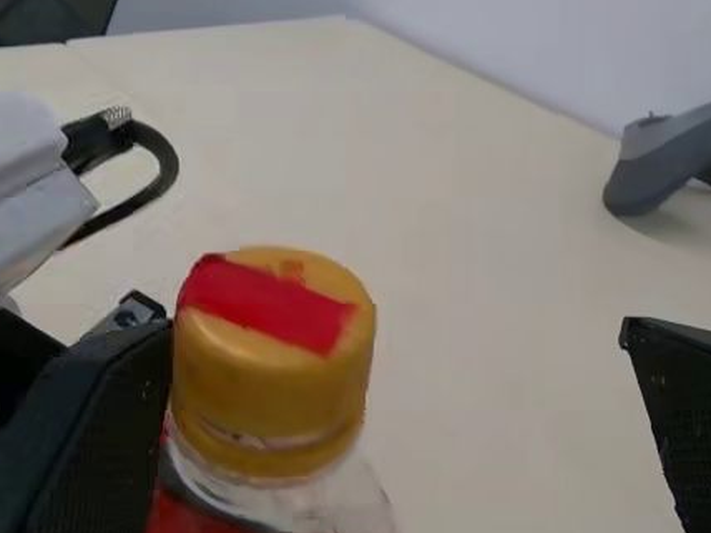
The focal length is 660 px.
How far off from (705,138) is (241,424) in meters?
0.490

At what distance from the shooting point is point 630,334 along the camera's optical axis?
4.06 inches

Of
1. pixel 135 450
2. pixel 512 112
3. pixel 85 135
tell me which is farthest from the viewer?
pixel 512 112

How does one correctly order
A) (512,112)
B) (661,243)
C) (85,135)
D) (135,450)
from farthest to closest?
(512,112)
(661,243)
(85,135)
(135,450)

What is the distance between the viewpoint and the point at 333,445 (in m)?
0.096

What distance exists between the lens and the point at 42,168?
10.6 centimetres

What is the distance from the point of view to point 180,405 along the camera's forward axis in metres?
0.094

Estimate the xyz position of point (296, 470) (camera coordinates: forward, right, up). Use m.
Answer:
(0.096, -0.009, -0.030)

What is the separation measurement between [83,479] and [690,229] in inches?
21.37

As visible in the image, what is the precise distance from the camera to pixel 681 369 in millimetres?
88

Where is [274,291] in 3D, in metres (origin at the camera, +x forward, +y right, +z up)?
(0.095, -0.012, -0.004)

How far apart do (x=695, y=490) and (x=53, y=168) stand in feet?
0.349

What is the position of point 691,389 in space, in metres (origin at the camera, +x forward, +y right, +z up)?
(0.086, 0.044, -0.016)

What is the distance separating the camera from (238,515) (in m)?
0.103

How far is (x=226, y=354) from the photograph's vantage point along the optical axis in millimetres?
86

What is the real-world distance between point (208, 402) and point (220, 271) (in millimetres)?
20

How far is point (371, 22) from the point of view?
836 millimetres

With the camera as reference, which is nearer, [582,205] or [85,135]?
[85,135]

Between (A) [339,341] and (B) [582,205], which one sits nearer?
(A) [339,341]

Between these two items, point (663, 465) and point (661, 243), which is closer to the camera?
point (663, 465)

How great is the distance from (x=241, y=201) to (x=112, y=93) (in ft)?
0.683

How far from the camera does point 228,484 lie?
9.8 centimetres
